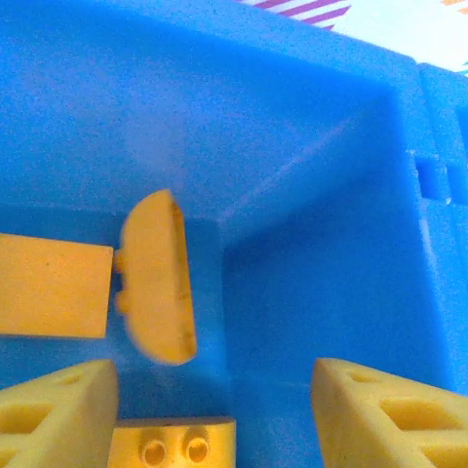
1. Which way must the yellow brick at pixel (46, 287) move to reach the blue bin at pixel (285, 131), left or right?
Right
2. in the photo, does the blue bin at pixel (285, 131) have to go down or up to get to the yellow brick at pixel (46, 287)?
Down
